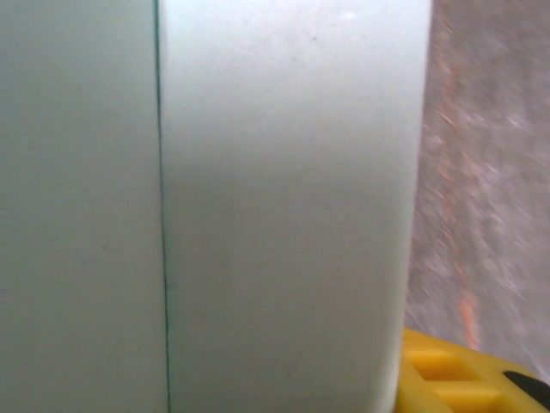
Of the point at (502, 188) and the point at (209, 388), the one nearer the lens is the point at (209, 388).
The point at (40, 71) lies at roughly 4.9 cm from the camera.
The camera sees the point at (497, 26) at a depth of 15.7 cm.
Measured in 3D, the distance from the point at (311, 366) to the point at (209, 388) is 1.8 cm.
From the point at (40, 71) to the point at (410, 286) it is 16.6 cm.
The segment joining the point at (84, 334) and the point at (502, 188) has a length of 16.8 cm.
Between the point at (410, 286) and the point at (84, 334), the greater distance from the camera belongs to the point at (410, 286).
